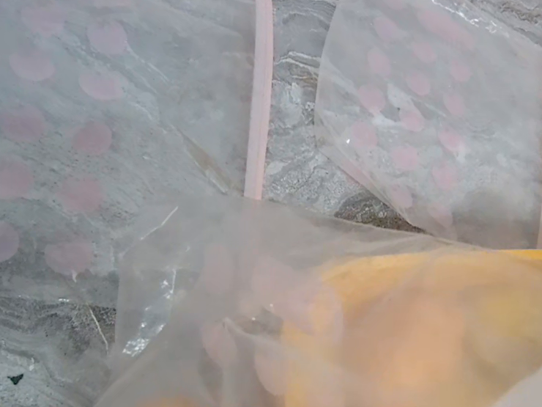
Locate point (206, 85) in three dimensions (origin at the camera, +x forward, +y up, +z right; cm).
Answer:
(38.3, 7.6, -4.4)

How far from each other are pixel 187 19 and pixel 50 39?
0.309 ft

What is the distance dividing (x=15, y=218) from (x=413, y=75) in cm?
32.3

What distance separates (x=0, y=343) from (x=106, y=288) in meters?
0.06

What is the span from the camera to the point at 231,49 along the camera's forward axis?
1.321 ft

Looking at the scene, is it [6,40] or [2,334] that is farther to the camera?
[6,40]

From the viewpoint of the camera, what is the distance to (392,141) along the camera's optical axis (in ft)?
1.34

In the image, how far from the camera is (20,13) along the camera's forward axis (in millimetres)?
368

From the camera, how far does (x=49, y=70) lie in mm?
356

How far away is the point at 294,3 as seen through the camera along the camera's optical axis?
43.9 centimetres

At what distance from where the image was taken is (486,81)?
467mm

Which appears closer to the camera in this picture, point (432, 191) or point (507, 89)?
point (432, 191)

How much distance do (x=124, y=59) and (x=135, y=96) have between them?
27mm

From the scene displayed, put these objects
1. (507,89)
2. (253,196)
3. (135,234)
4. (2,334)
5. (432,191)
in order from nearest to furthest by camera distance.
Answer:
(2,334), (135,234), (253,196), (432,191), (507,89)

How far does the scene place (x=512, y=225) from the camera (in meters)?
0.41

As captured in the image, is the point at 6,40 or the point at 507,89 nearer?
the point at 6,40

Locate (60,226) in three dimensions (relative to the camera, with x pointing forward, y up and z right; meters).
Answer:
(0.314, -0.016, -0.123)

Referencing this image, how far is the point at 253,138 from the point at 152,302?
0.442 ft

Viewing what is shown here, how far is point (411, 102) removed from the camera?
429 mm

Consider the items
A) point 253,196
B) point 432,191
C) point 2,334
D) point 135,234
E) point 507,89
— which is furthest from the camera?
point 507,89

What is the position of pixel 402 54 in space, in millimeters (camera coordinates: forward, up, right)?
(449, 119, 118)

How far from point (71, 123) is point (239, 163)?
4.22 inches

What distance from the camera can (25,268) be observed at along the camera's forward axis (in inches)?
11.78
